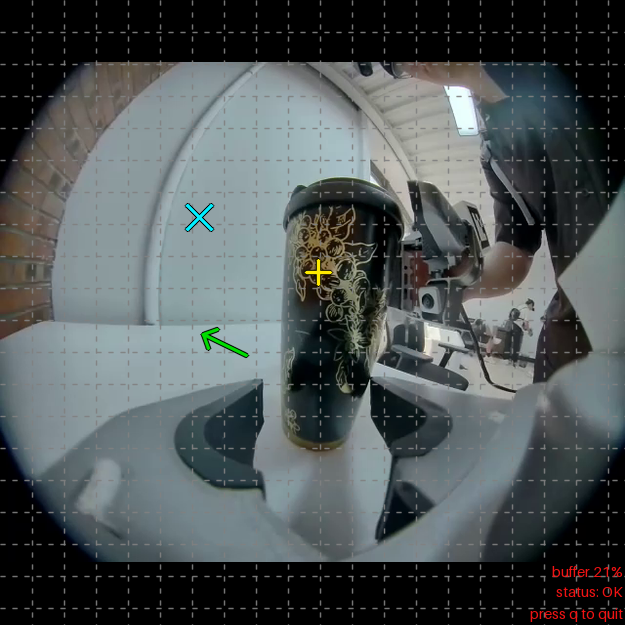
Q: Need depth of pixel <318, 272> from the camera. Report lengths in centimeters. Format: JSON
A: {"estimate_cm": 6.8}
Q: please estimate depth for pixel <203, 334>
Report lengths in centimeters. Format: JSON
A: {"estimate_cm": 31.5}
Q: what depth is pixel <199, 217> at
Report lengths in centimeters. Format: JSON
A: {"estimate_cm": 34.2}
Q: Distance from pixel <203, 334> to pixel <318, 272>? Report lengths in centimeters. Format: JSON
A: {"estimate_cm": 38.3}
